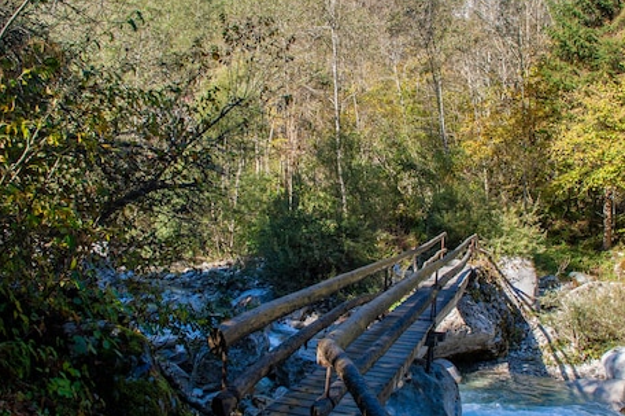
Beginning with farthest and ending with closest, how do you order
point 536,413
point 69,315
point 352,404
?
point 536,413, point 352,404, point 69,315

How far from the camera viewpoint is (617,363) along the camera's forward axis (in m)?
11.2

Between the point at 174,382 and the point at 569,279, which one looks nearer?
the point at 174,382

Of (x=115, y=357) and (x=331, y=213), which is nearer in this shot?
(x=115, y=357)

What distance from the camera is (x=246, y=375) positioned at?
12.7ft

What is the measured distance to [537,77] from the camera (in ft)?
72.6

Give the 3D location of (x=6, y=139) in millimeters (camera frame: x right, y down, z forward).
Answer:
(-1735, -387, 3450)

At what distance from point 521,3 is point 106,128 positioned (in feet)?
68.5

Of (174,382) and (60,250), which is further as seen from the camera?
(174,382)

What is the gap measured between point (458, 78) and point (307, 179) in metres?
12.4

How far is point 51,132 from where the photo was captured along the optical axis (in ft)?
11.3

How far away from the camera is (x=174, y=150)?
5.13 metres

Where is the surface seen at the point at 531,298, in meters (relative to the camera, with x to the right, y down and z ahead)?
(5.98, 2.47, 15.32)

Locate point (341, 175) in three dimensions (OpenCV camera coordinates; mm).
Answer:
(859, -936, 16549)

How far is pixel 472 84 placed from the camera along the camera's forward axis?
911 inches

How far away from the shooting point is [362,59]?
2515cm

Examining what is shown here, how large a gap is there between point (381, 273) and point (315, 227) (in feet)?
7.08

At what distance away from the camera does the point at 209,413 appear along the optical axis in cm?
451

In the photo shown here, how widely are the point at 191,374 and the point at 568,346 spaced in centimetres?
945

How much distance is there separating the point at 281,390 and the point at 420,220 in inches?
467

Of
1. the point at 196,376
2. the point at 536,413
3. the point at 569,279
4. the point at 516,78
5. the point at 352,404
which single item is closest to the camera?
the point at 352,404

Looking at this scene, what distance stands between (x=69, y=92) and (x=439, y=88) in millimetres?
18273

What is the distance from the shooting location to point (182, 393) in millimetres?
5052
